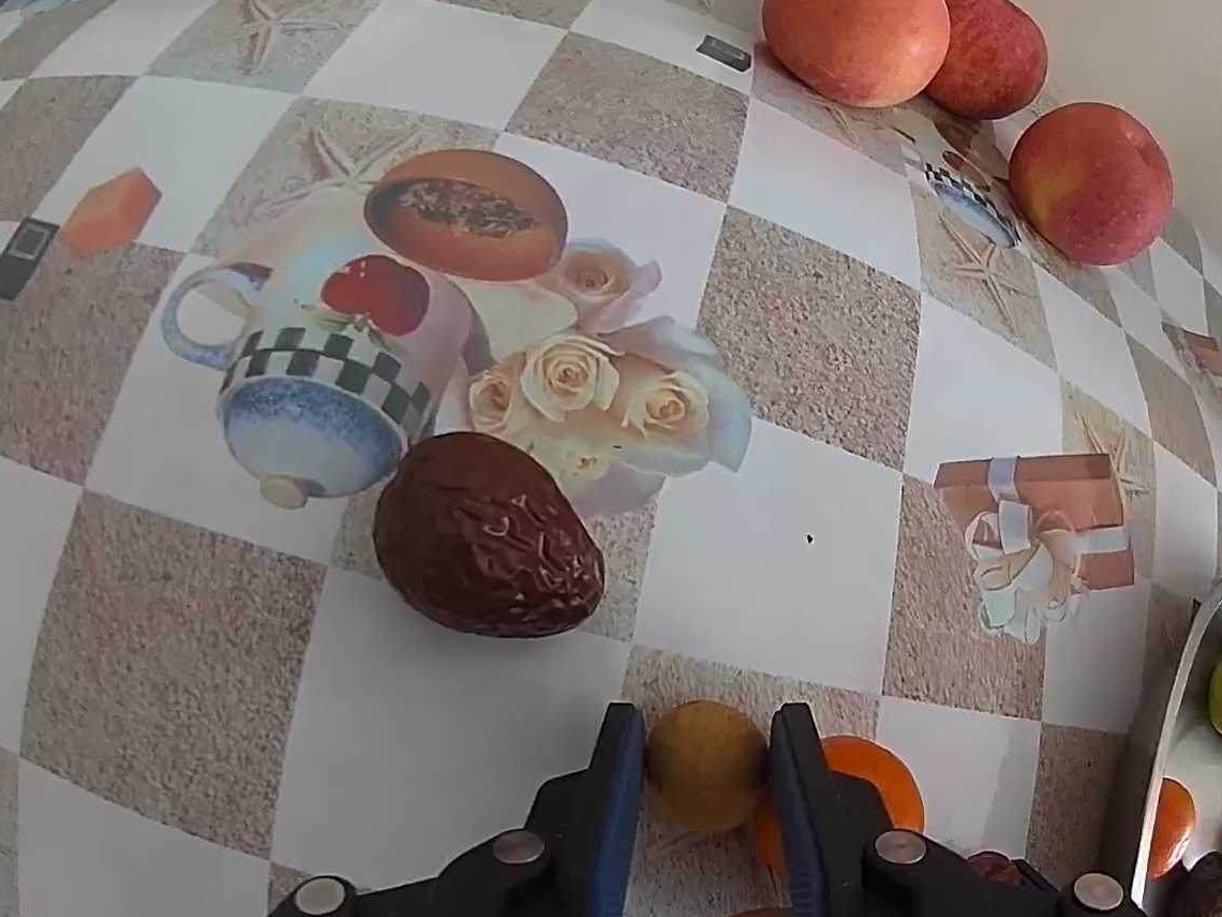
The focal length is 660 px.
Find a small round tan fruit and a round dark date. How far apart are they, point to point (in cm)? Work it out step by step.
Small round tan fruit: at (704, 765), depth ≈ 11.5 cm
Round dark date: at (486, 549), depth ≈ 10.2 cm
Offset in the image plane ≈ 5.3 cm
Depth offset = 11.5 − 10.2 = 1.3 cm
Distance = √(offset in the image plane² + depth offset²) = √(5.3² + 1.3²) = 5.5 cm
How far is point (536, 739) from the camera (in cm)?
12.5
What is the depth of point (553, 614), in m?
0.114
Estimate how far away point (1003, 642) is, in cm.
17.9
